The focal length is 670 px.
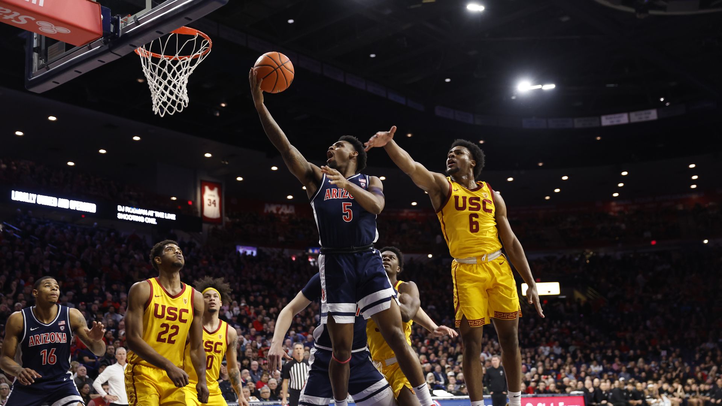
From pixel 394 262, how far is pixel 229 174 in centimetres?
2442

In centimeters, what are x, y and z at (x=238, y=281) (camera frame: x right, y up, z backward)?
(-446, -286, -2430)

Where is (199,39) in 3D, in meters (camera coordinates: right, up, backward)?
(-3.44, 3.47, -14.14)

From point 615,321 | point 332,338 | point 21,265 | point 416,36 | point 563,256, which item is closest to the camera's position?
point 332,338

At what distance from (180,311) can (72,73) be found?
3.19m

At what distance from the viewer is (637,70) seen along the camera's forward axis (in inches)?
958

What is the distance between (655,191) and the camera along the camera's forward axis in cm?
3450

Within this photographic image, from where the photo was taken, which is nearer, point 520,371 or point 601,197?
point 520,371

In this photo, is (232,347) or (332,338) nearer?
(332,338)

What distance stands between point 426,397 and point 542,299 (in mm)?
27513

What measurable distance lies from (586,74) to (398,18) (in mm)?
9793

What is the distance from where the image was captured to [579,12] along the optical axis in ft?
64.7

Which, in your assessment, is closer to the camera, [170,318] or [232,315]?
[170,318]

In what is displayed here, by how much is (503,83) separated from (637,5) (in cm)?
738

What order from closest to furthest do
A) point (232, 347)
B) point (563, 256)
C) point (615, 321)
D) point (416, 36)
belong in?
point (232, 347), point (416, 36), point (615, 321), point (563, 256)

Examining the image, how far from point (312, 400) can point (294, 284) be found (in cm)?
2108

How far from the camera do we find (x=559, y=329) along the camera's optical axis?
27500 millimetres

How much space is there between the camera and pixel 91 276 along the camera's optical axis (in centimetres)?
2027

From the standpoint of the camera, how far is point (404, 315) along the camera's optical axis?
243 inches

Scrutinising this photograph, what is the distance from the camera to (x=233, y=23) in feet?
65.5

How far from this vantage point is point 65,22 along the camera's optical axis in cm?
656

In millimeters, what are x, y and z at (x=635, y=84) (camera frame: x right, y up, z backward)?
(11013, 4778, -26750)

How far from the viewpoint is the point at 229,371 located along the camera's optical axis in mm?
7820
